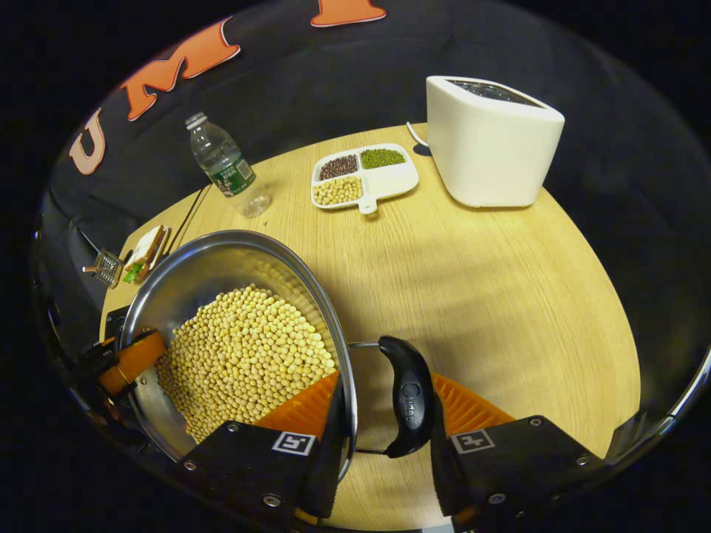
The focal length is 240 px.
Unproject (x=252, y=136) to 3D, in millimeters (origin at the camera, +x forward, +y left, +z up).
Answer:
(495, 262, 377)

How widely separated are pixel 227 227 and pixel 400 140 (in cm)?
35.8

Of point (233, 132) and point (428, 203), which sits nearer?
point (428, 203)

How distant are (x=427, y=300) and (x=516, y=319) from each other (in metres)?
0.087

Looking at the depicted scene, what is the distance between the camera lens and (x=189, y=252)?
0.184 m

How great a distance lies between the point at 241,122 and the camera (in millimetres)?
448

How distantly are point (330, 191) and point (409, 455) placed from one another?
34.3 centimetres

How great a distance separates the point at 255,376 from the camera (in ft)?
0.564

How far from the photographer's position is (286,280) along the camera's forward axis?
0.186m

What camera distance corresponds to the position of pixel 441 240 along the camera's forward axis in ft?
0.817

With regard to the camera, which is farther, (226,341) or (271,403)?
(226,341)

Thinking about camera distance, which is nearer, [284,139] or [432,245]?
[432,245]

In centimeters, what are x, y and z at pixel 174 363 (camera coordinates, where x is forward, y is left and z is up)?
(18.8, 20.0, -10.9)

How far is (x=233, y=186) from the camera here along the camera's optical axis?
0.302m

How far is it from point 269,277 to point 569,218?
1.163 ft

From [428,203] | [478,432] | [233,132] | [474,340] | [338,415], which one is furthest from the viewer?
[233,132]

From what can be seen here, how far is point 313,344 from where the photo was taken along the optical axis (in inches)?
7.00

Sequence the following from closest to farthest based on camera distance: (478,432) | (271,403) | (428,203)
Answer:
(478,432)
(271,403)
(428,203)

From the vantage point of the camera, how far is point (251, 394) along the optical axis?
16.2cm

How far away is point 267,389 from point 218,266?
0.427ft

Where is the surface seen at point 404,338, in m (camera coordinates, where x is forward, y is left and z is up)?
(0.201, -0.042, -0.070)

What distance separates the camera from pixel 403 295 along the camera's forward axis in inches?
8.86

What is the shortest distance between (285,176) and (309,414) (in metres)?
0.445
